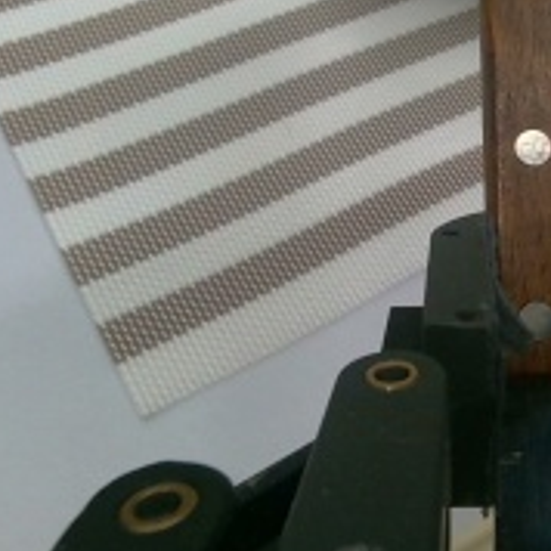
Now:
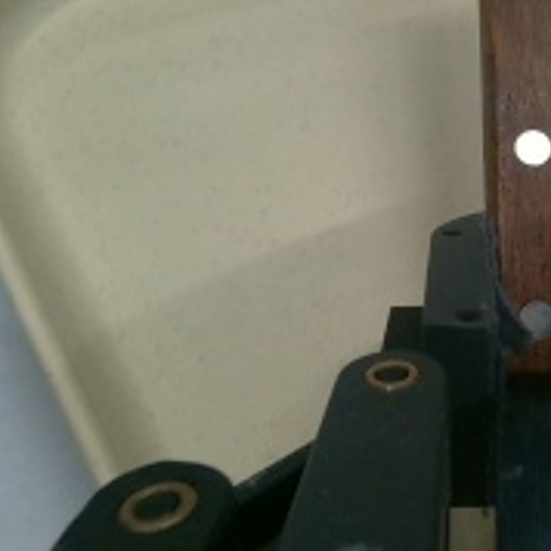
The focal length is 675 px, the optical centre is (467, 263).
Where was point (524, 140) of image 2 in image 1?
moved
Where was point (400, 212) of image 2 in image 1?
out of view
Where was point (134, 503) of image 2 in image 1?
on the gripper
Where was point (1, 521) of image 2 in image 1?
out of view
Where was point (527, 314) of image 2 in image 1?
moved
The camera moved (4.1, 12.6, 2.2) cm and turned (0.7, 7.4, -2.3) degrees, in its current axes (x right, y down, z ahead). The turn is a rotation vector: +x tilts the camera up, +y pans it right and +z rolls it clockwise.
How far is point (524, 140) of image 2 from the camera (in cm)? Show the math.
Match in image 1: it moved, so can't triangulate
Estimated depth ≈ 9.9 cm
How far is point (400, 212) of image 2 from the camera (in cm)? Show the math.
Match in image 1: out of view, so can't triangulate
Estimated depth ≈ 12.9 cm
